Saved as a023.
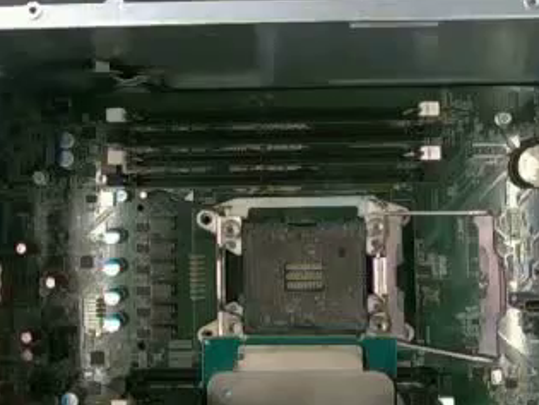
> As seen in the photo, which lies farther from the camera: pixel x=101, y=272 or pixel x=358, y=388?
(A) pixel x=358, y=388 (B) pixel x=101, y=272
B
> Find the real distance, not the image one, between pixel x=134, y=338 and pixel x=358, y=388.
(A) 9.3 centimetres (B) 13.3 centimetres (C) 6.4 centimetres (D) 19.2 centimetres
D
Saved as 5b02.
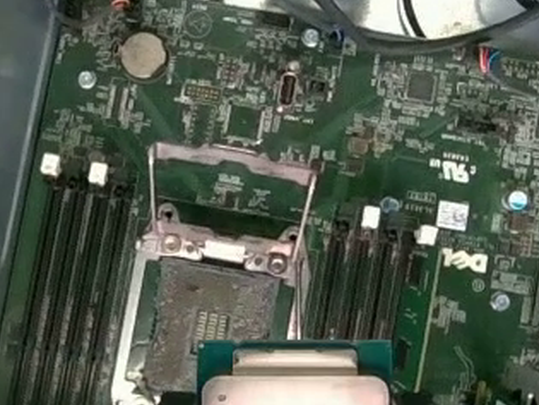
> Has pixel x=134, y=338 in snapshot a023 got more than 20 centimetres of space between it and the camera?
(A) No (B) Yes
B
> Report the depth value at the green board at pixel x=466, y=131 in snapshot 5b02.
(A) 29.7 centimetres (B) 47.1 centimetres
A
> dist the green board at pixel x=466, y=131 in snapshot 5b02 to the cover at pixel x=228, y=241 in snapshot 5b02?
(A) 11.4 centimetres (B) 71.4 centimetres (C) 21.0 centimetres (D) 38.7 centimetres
A
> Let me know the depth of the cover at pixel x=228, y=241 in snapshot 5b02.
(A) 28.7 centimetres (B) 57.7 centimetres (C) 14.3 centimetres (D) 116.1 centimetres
A
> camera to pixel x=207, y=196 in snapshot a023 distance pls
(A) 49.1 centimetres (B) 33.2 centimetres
B
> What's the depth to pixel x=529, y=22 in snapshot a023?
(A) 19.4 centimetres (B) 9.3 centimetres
A
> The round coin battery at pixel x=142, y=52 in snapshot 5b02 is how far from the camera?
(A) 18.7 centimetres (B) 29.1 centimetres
B
